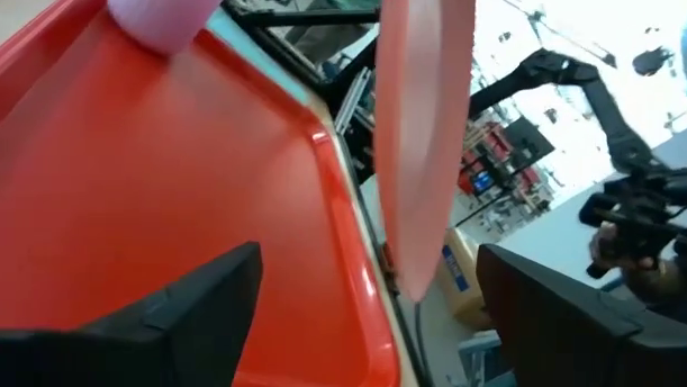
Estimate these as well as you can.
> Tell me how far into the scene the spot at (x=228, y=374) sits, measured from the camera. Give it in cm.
about 8.3cm
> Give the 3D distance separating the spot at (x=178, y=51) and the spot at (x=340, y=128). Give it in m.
about 0.350m
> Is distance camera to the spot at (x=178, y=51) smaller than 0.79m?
yes
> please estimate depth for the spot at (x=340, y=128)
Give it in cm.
about 70.9cm
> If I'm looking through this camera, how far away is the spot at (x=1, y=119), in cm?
about 21.7cm
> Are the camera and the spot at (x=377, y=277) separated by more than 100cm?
no
